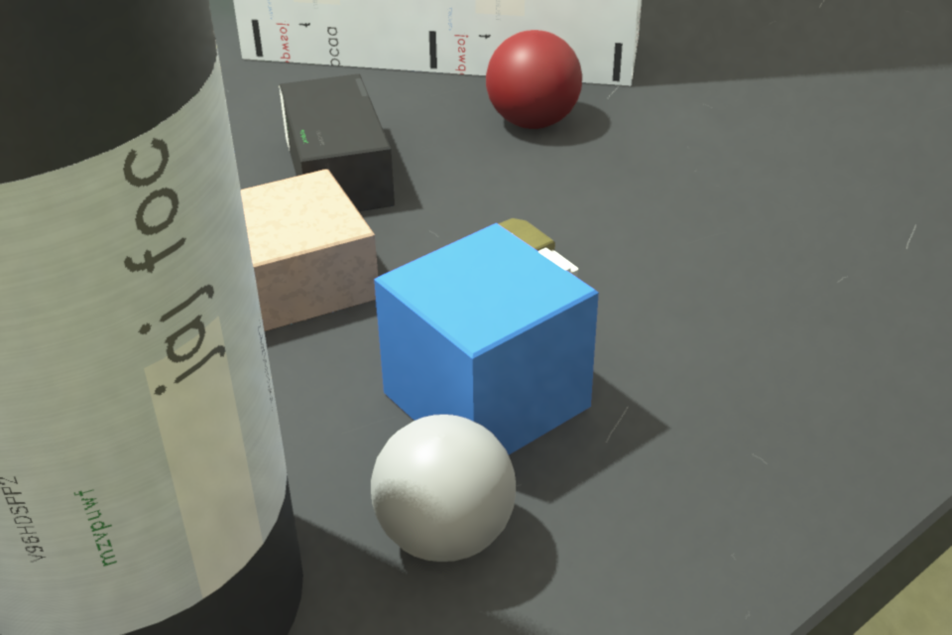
depth reading for the surface at (x=392, y=338): 34.8 centimeters
the surface at (x=296, y=484) distance from lens: 33.9 centimeters
point-to-point distance the surface at (x=39, y=453)–the box seen at (x=339, y=137): 25.5 centimeters
the cube seen at (x=488, y=336)/the box seen at (x=339, y=137) closer to camera: The cube
camera distance difference the surface at (x=342, y=97) vs the surface at (x=39, y=453): 26.1 centimeters
